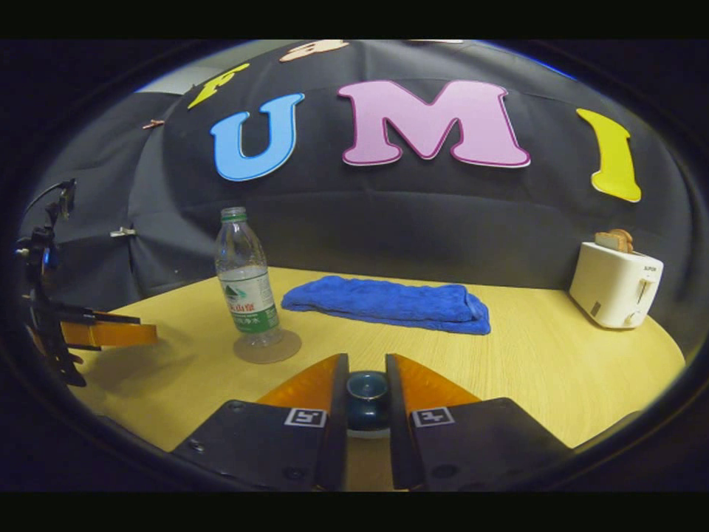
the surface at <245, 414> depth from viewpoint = 0.063 m
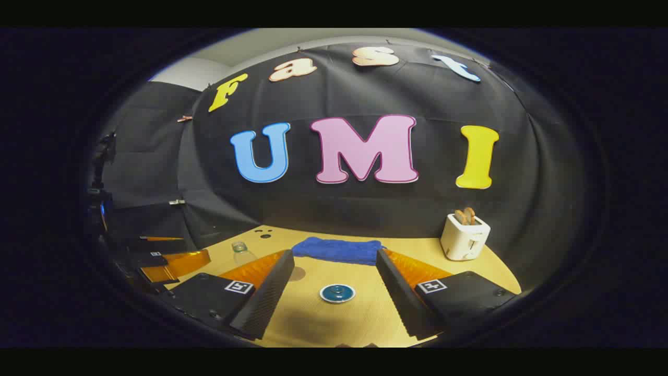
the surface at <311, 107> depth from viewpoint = 0.596 m
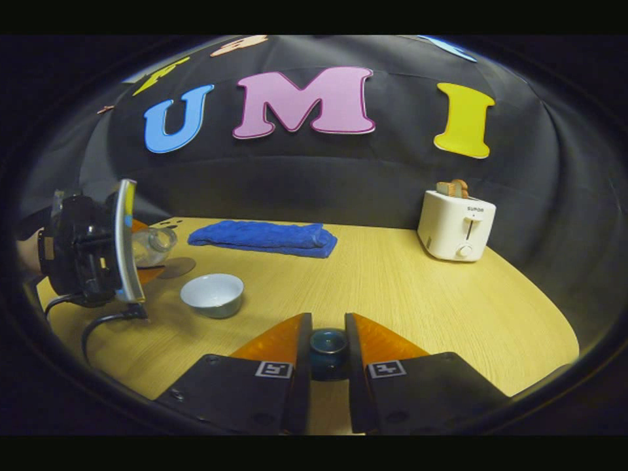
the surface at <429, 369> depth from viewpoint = 0.058 m
